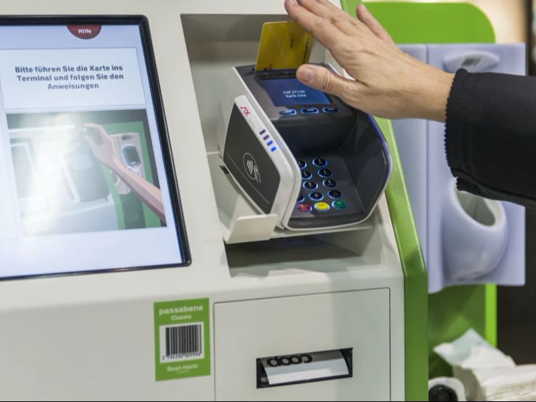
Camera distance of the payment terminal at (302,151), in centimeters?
That's 102 centimeters.
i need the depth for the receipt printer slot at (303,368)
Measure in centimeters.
Its depth is about 96 centimeters.
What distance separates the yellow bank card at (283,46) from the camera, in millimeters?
Estimated at 1038 millimeters.
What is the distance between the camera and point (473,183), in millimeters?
Close to 977 millimeters.
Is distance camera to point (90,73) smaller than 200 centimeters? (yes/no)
Yes.
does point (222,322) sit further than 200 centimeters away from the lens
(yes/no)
No.
